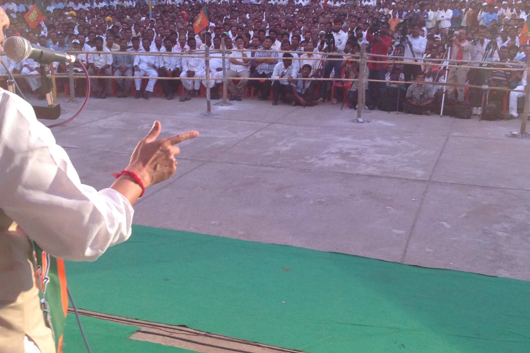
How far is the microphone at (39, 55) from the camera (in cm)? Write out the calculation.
Opposite edges: (6, 38), (73, 62)
Real size parallel to the image plane ≈ 23.1 cm
Size in pixels = √((73 - 6)² + (62 - 38)²) = 71 px
Focal length ≈ 650 px
Depth = focal length × real size / size in pixels = 650 × 23.1 / 71 = 211.5 cm
